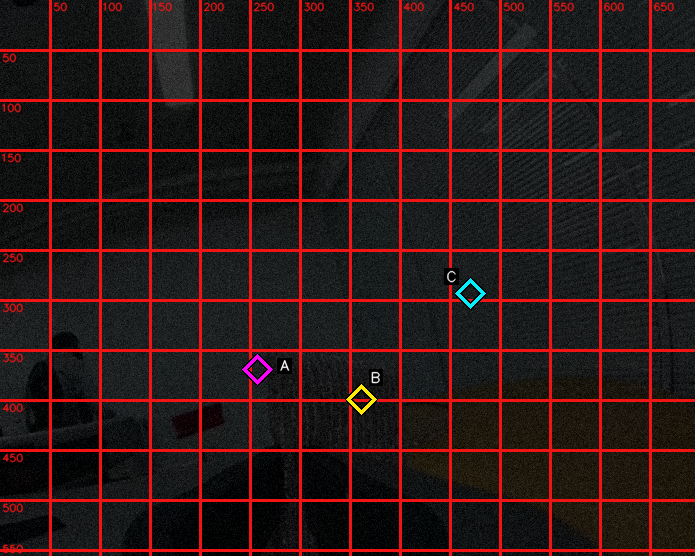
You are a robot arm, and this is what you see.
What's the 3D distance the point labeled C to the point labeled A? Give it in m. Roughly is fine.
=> 1.9
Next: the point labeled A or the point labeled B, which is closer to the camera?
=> point labeled B
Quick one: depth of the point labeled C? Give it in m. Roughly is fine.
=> 1.2
